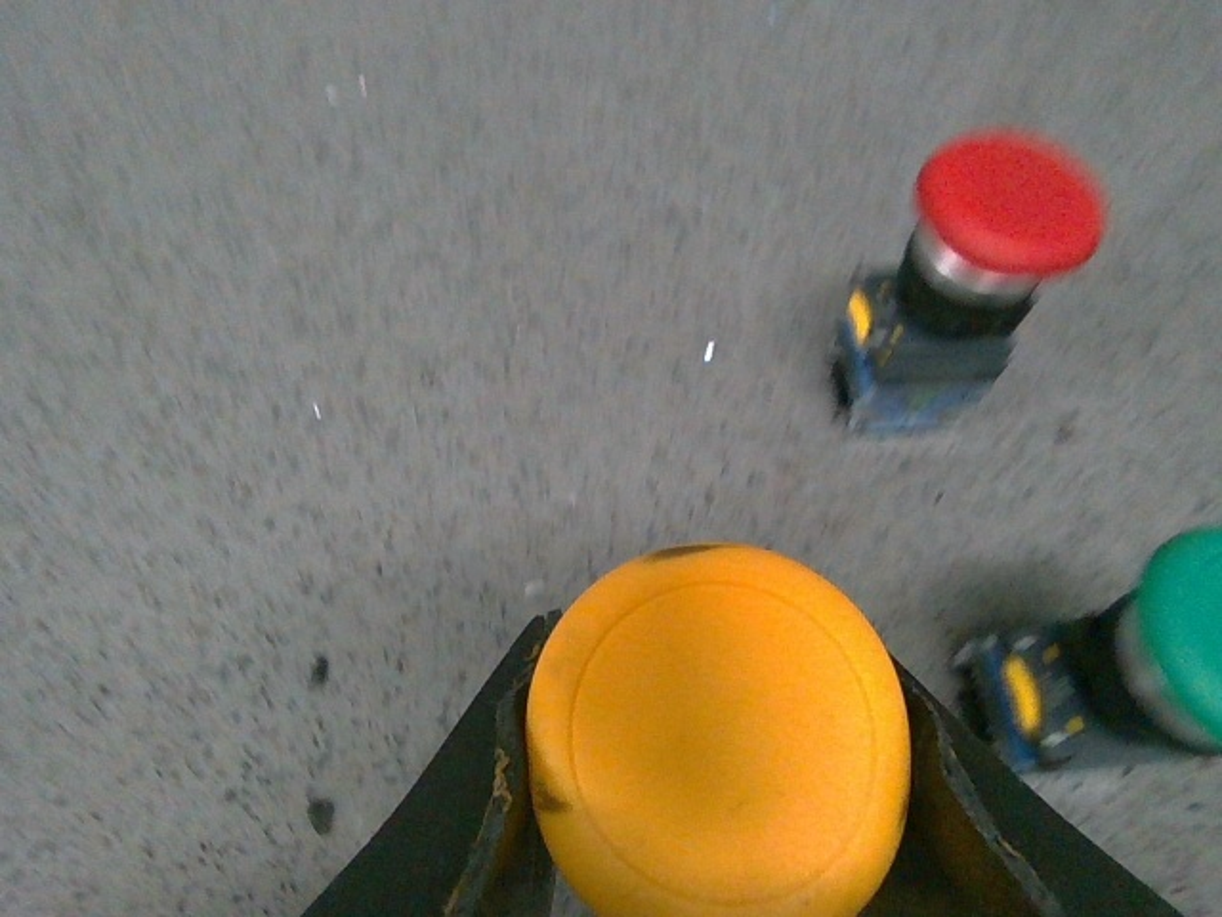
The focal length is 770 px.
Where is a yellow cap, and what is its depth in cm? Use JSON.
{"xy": [718, 721], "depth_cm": 7.2}
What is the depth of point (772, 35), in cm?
30.2
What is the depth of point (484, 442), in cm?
21.0
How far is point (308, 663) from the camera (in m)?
0.180
